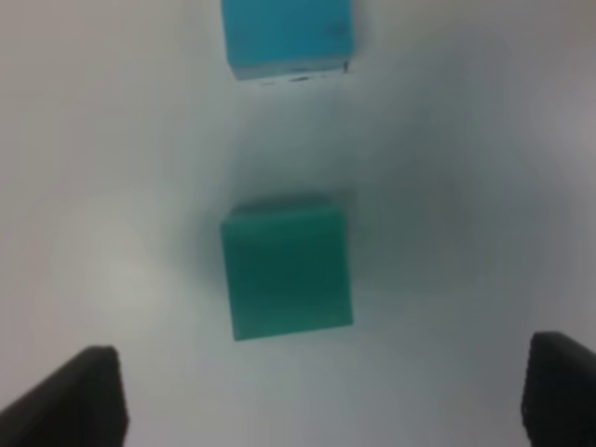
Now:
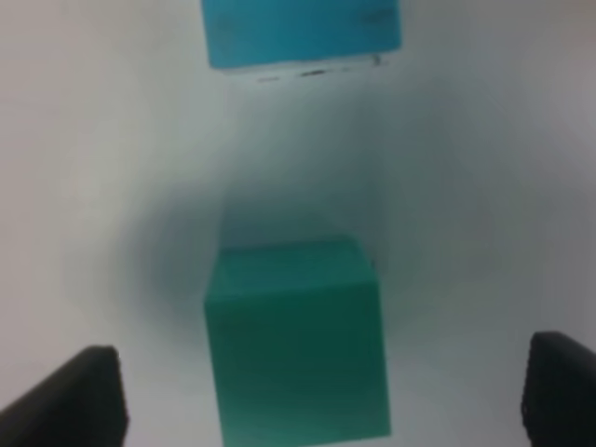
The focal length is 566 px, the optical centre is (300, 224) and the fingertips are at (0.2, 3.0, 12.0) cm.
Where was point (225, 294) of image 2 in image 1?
[236, 221]
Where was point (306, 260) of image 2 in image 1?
[294, 209]
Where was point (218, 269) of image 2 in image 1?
[232, 213]
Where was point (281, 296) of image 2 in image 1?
[275, 221]
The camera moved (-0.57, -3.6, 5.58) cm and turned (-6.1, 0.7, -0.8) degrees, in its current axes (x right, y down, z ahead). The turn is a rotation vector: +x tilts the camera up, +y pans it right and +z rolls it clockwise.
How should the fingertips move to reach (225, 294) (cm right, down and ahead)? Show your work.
Match in image 1: (236, 221)
Lens distortion: small
With the camera's turn undone = (236, 221) rotated by (6.1, -0.7, 0.8) degrees = (229, 159)
Shift in y = 159 - 294 = -135 px
Pixels from centre = 159 - 224 = -65 px
Depth = (focal length · move down - pixels from centre · move ahead) / shift = (566 · (-3.6) - (-65) · 5.58) / (-135) = (-2037.6 - (-362.7)) / (-135) = -1674.9 / (-135) = 12.4 cm
Right of the camera = (x - centre x) · depth / focal length = (225 - 300) · 12.4 / 566 = -1.6 cm
Down from the camera = (y - centre y) · depth / focal length = (294 - 224) · 12.4 / 566 = 1.5 cm
From the fingertips = (right, down, depth) - fingertips = (-1.6, 1.5, 12.4) - (0.2, 3.0, 12.0) = (-1.8, -1.5, 0.4) cm
Between the fingers? maybe
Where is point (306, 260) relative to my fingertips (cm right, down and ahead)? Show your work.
Match in image 1: (294, 209)
Lens distortion: small
With the camera's turn undone = (294, 209) rotated by (6.1, -0.7, 0.8) degrees = (288, 148)
Shift in y = 148 - 260 = -112 px
Pixels from centre = 148 - 224 = -76 px
Depth = (focal length · move down - pixels from centre · move ahead) / shift = (566 · (-3.6) - (-76) · 5.58) / (-112) = (-2037.6 - (-424.08)) / (-112) = -1613.52 / (-112) = 14.4 cm
Right of the camera = (x - centre x) · depth / focal length = (306 - 300) · 14.4 / 566 = 0.2 cm
Down from the camera = (y - centre y) · depth / focal length = (260 - 224) · 14.4 / 566 = 0.9 cm
From the fingertips = (right, down, depth) - fingertips = (0.2, 0.9, 14.4) - (0.2, 3.0, 12.0) = (0.0, -2.1, 2.4) cm
Between the fingers? no
